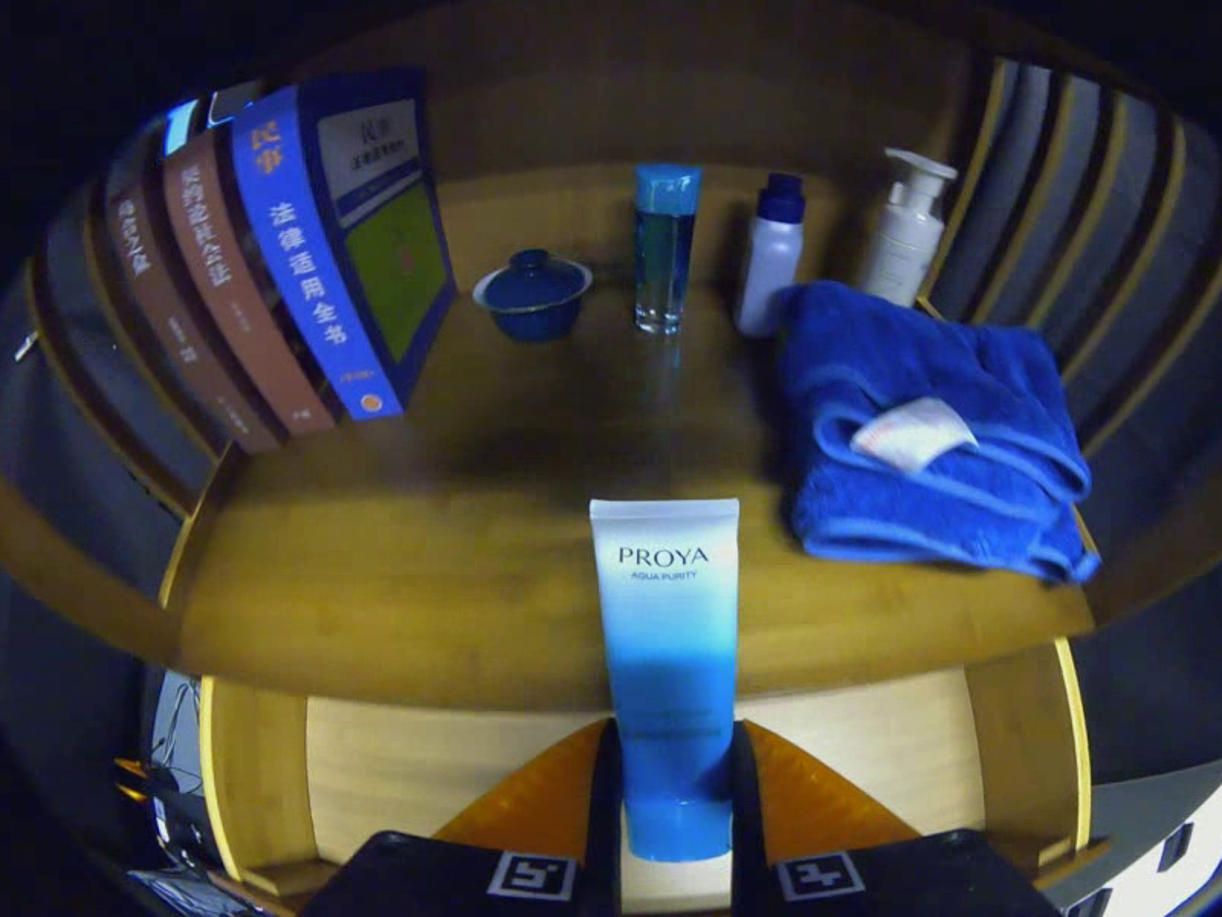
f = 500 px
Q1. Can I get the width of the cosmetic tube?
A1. 3.1 centimeters

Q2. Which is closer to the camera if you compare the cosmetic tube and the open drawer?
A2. The cosmetic tube

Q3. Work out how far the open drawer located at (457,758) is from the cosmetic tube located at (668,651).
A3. 24.4 centimeters

